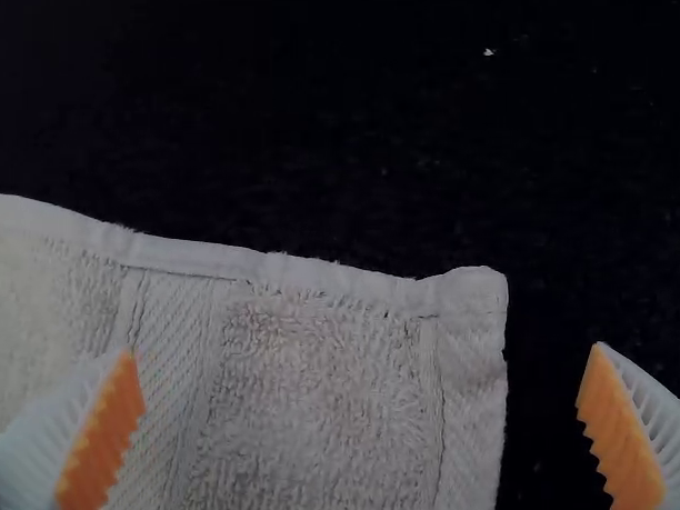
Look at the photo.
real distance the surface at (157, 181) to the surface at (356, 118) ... 5 centimeters.
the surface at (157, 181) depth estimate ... 16 centimeters.
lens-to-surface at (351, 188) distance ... 14 centimeters.
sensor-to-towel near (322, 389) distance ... 12 centimeters.
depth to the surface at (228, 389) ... 12 centimeters.
